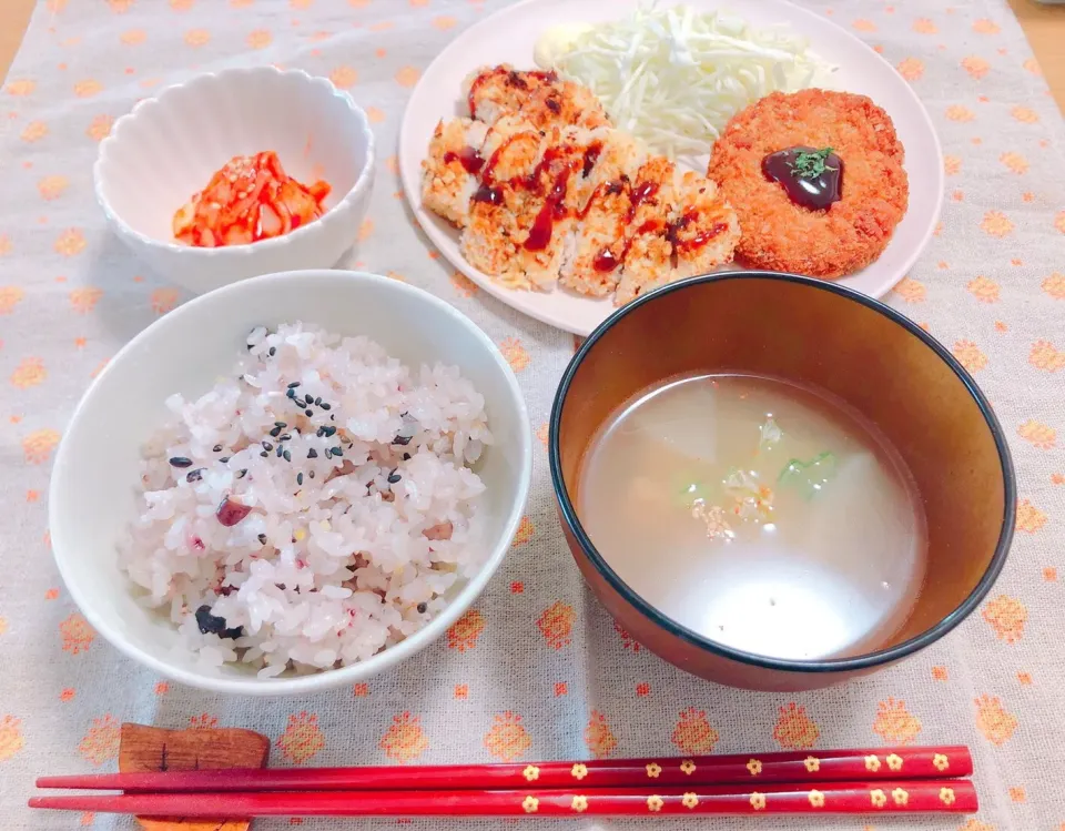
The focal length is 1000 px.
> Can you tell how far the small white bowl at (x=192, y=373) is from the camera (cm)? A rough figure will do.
26 cm
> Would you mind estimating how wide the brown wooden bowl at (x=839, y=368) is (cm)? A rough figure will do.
11 cm
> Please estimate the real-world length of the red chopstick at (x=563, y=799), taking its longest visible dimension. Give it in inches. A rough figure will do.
8 in
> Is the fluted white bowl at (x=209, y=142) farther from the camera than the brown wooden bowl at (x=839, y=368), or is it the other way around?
the fluted white bowl
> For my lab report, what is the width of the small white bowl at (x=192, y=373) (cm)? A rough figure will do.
12 cm
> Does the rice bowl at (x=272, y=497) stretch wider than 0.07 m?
yes
